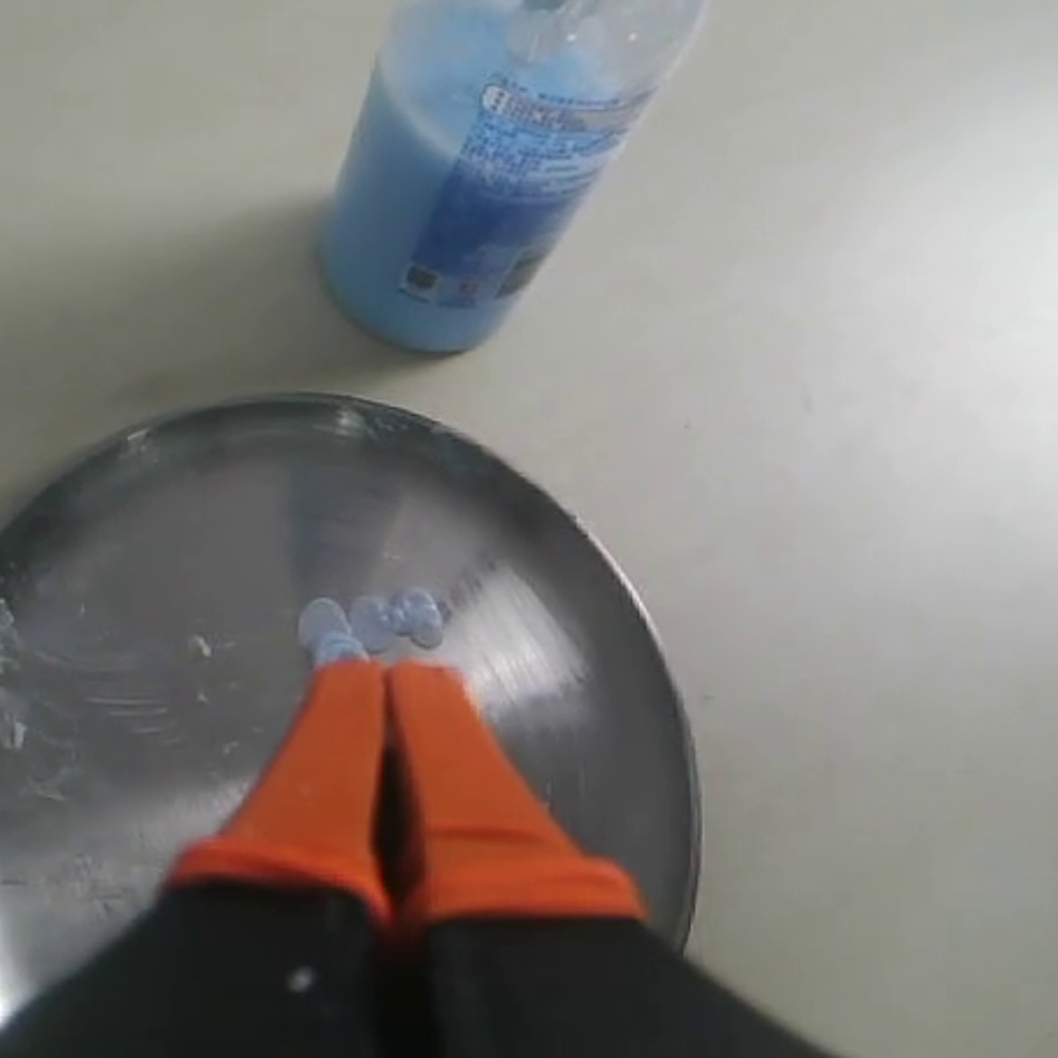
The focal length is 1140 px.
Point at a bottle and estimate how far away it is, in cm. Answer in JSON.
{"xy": [494, 152], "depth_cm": 34.8}
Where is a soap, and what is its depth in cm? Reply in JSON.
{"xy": [370, 622], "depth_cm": 40.1}
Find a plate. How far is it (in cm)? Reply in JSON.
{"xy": [66, 735], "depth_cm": 36.2}
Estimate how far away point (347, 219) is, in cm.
42.5
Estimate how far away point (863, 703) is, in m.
0.438
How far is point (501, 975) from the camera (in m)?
0.067
